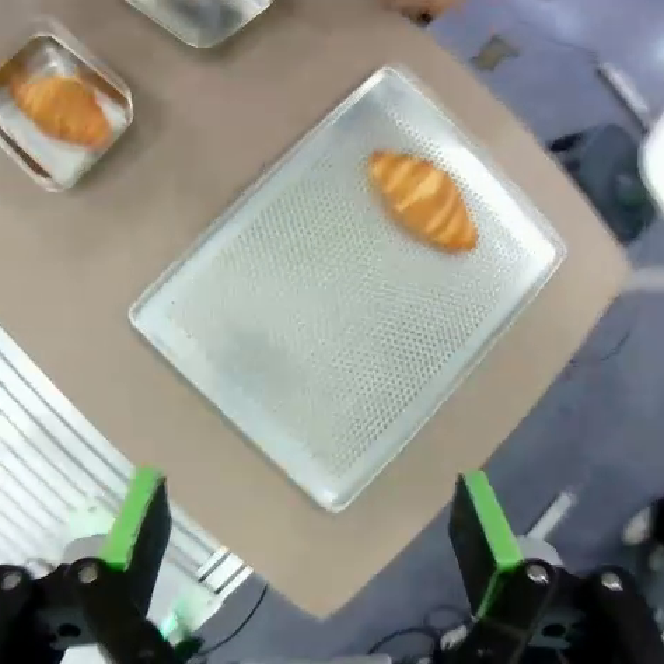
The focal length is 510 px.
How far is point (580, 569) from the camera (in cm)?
158.6
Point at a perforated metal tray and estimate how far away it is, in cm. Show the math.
Location: (327, 328)
Edge pixels: (254, 183), (456, 384)
Apparent size = sqrt((456 - 254)**2 + (384 - 183)**2) = 285 px
Real size ~ 30.7 cm
Distance = focal length * real size / apparent size = 510 * 30.7 / 285 = 54.9 cm
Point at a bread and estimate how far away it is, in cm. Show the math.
Location: (426, 202)
Edge pixels: (397, 153), (454, 251)
Apparent size = sqrt((454 - 397)**2 + (251 - 153)**2) = 113 px
Real size ~ 12.0 cm
Distance = focal length * real size / apparent size = 510 * 12.0 / 113 = 54.2 cm
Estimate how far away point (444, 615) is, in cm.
151.1
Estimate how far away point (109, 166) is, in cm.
49.4
